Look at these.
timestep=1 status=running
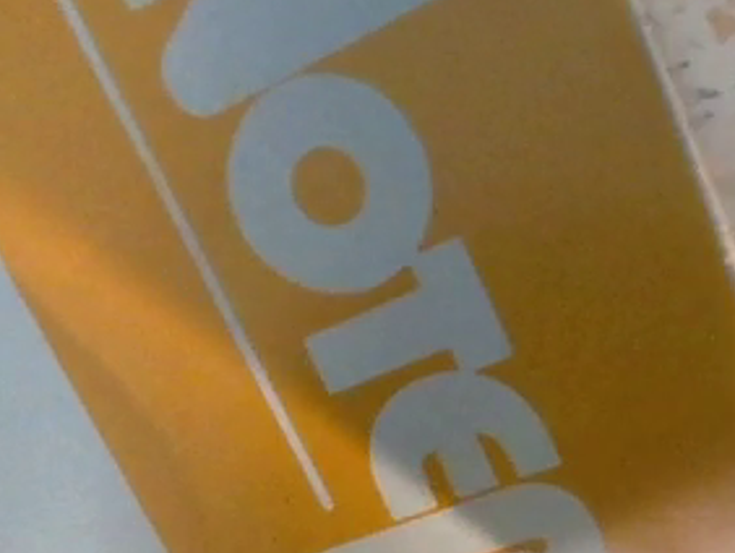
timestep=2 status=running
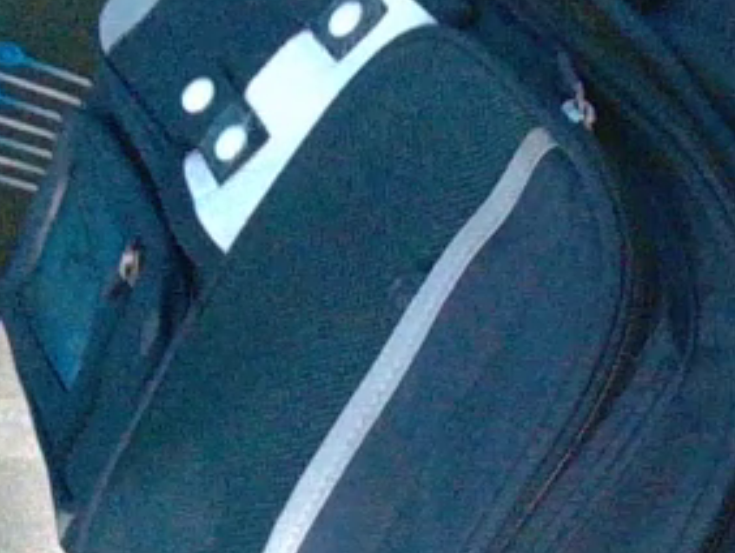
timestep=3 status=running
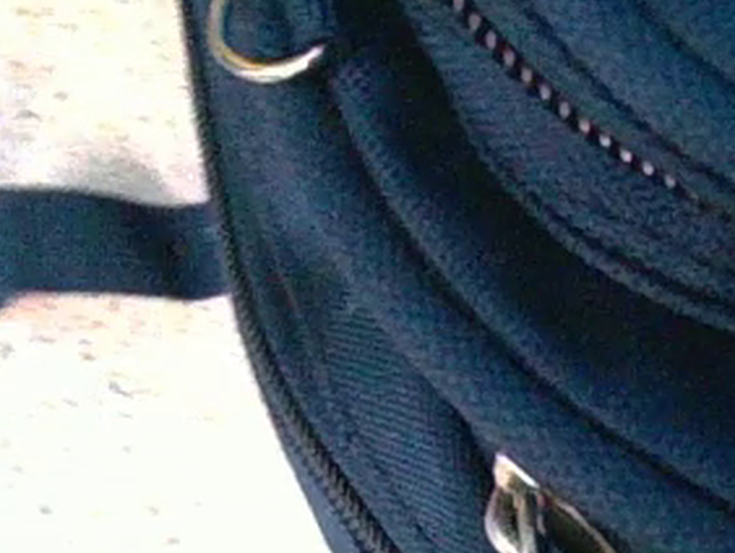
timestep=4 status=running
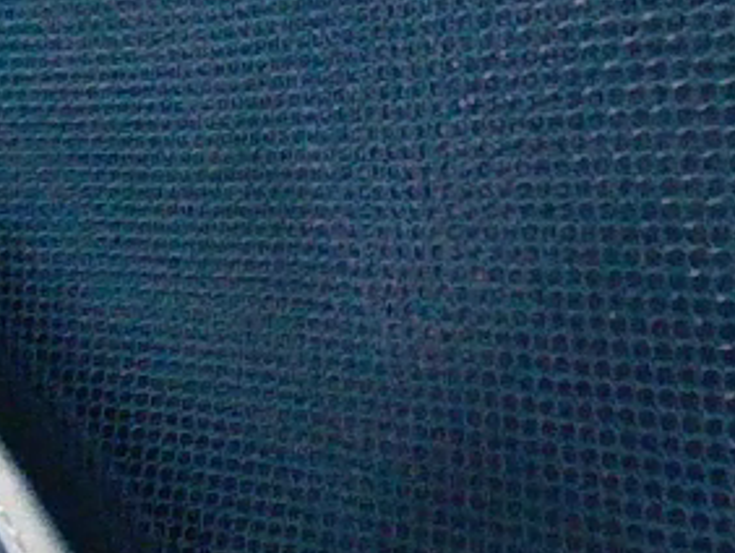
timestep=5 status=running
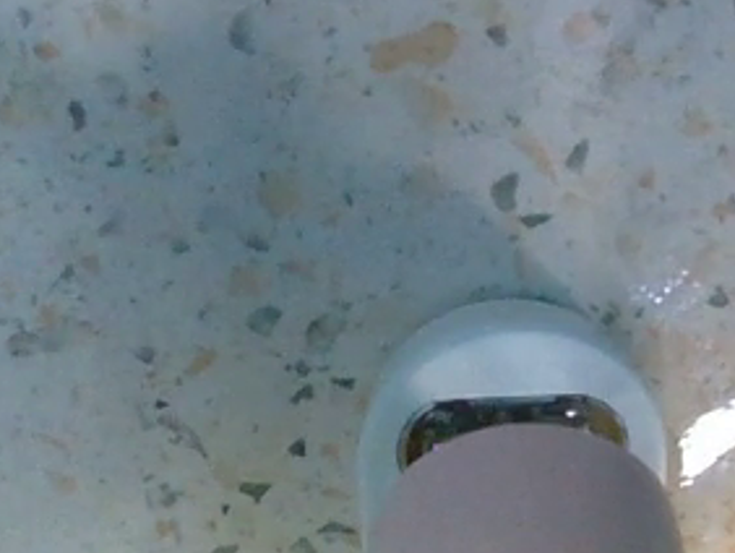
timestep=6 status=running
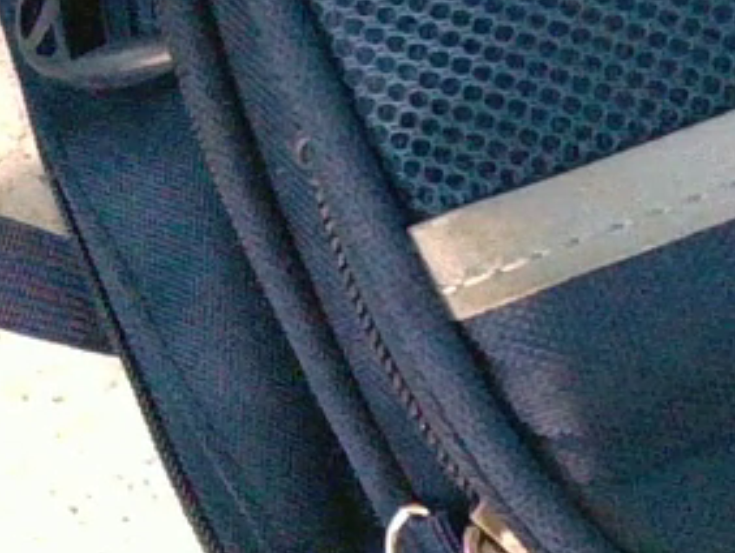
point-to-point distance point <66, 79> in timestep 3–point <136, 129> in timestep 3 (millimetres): 28
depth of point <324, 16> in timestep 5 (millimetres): 86
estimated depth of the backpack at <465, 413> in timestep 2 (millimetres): 243
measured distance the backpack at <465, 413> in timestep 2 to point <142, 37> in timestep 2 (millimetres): 281
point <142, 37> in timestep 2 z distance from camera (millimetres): 459
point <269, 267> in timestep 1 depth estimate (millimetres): 95
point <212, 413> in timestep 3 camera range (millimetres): 239
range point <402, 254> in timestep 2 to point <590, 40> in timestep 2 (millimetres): 78
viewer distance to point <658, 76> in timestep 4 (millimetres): 93
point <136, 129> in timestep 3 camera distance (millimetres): 268
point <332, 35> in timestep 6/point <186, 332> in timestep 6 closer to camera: point <332, 35> in timestep 6
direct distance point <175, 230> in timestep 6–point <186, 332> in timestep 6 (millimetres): 15
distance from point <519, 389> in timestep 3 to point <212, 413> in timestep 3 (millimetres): 150
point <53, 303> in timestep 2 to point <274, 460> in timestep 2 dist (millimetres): 217
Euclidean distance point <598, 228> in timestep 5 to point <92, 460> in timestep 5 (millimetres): 50
